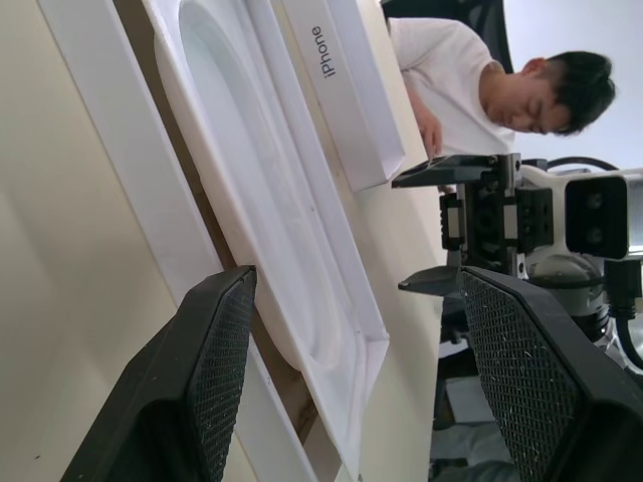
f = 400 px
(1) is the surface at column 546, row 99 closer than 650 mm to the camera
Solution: No
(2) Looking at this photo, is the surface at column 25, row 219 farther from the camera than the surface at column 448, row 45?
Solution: No
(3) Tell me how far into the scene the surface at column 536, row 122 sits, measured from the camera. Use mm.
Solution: 945 mm.
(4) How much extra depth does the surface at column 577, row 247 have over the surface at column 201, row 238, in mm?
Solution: Roughly 104 mm.
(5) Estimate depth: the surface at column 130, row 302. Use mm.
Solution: 102 mm from the camera.
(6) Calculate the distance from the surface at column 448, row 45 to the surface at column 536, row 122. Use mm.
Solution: It's about 281 mm.
